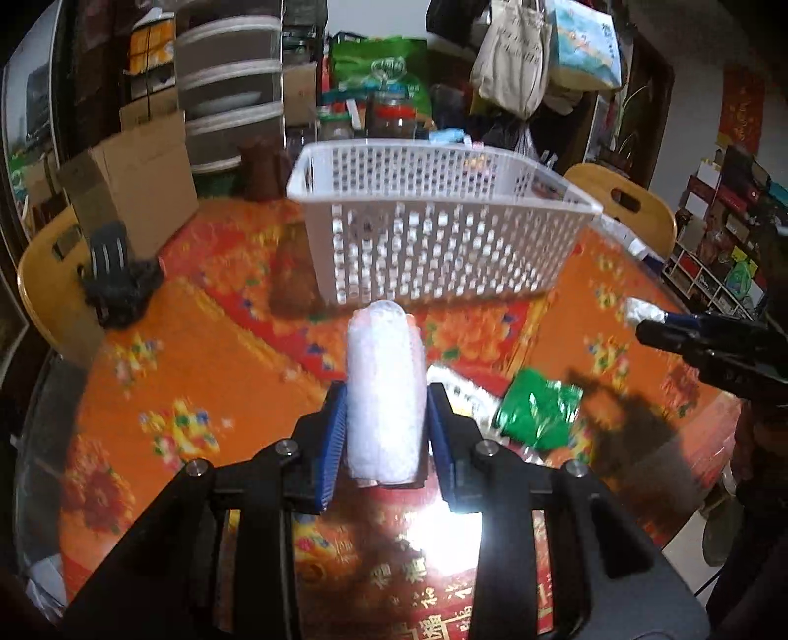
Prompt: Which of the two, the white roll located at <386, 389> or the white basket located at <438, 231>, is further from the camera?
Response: The white basket.

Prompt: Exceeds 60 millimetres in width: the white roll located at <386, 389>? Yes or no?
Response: No.

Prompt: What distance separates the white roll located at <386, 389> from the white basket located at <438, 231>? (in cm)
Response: 16 centimetres.

